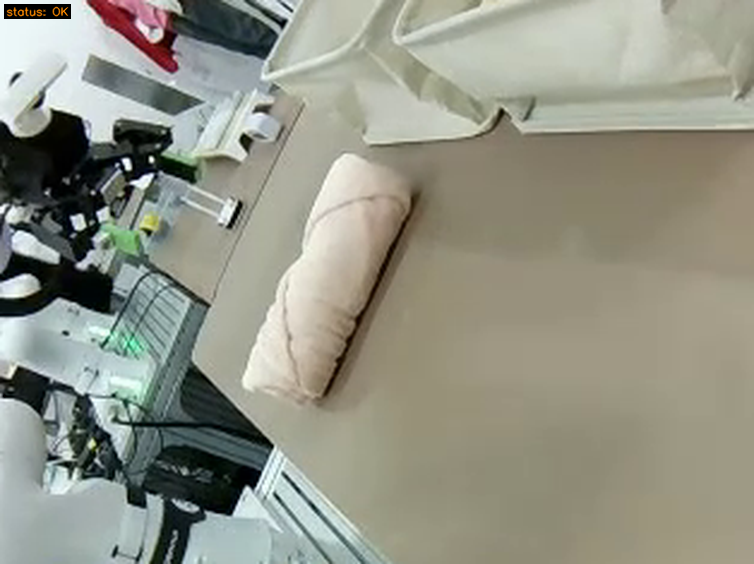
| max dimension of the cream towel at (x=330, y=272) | 0.214 meters. |
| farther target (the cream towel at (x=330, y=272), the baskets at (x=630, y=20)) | The cream towel. |
